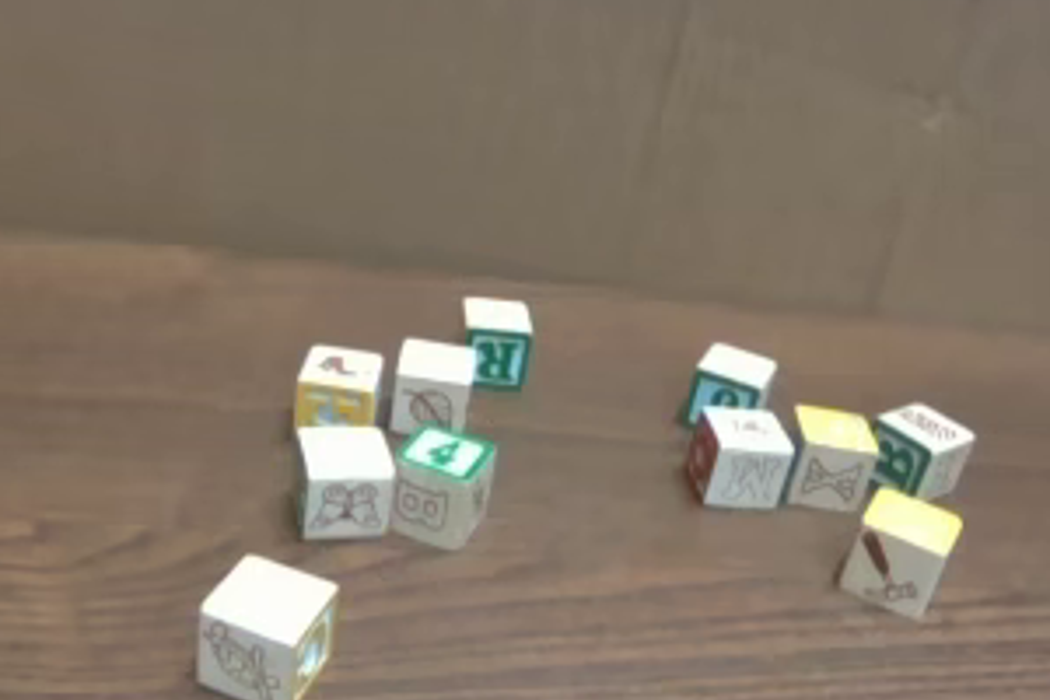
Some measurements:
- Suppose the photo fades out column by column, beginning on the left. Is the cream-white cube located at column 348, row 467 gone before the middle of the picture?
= yes
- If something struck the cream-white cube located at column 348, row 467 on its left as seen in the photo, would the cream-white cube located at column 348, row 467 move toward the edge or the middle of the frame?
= the middle
